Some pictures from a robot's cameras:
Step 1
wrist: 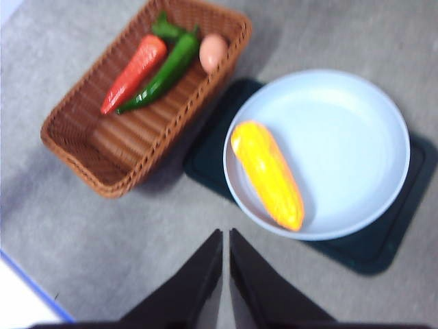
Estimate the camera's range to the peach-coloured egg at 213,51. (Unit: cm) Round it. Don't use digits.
forty-one centimetres
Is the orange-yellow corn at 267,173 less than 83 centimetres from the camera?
yep
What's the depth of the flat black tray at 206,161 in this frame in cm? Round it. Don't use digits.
forty-one centimetres
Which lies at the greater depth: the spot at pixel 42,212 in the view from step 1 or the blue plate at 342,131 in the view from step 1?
the spot at pixel 42,212 in the view from step 1
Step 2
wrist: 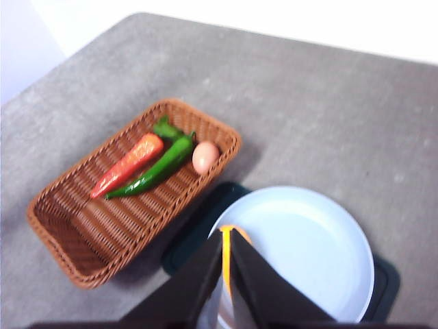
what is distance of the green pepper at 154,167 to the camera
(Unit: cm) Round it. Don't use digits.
forty-eight centimetres
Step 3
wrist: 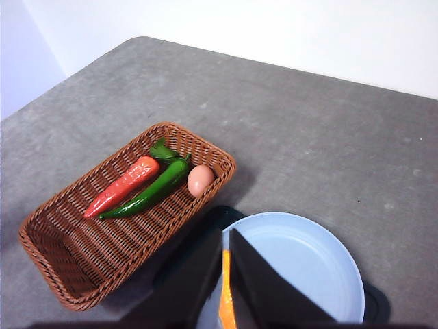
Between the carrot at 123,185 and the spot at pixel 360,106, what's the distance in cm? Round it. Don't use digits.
forty-seven centimetres
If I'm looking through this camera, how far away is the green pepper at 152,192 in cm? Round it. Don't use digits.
forty-eight centimetres
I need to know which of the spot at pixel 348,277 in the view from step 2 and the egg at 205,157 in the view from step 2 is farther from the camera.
the egg at 205,157 in the view from step 2
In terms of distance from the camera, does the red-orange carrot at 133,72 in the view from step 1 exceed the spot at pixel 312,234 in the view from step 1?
yep
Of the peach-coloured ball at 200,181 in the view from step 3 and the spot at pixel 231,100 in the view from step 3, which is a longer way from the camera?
the spot at pixel 231,100 in the view from step 3
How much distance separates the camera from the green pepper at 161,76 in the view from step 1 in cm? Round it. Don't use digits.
forty-four centimetres
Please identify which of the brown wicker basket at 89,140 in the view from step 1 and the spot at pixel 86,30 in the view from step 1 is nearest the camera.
the brown wicker basket at 89,140 in the view from step 1
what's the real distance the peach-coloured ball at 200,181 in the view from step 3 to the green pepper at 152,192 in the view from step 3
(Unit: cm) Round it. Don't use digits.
eight centimetres
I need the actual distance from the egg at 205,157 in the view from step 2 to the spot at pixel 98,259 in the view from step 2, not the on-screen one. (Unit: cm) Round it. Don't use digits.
twenty-one centimetres
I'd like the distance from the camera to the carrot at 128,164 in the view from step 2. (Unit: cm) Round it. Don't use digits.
forty-nine centimetres
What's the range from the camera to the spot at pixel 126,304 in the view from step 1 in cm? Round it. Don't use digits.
thirty-seven centimetres
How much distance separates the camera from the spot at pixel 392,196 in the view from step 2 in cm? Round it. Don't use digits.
forty-three centimetres
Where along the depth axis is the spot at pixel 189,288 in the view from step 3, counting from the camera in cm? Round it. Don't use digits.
eight centimetres
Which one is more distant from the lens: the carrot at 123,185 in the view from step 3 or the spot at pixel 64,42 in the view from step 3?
the spot at pixel 64,42 in the view from step 3
